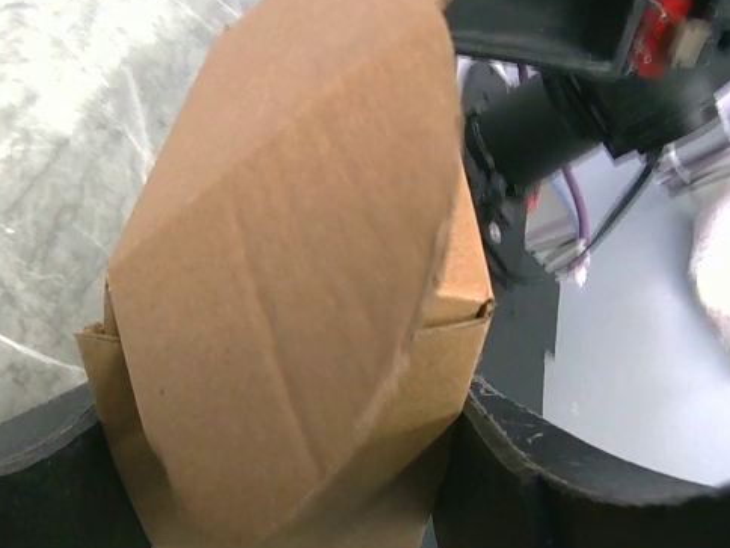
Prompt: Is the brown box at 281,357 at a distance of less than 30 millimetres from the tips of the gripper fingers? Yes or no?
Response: No.

